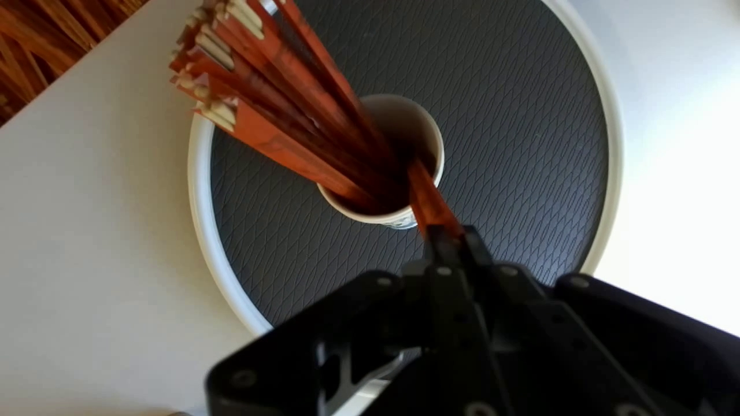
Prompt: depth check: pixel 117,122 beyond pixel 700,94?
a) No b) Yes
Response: a)

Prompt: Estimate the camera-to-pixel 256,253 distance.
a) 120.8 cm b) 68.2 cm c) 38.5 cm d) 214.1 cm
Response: c)

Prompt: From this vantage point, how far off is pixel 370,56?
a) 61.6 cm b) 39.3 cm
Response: b)

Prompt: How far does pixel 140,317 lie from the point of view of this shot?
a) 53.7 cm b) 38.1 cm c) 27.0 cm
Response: b)

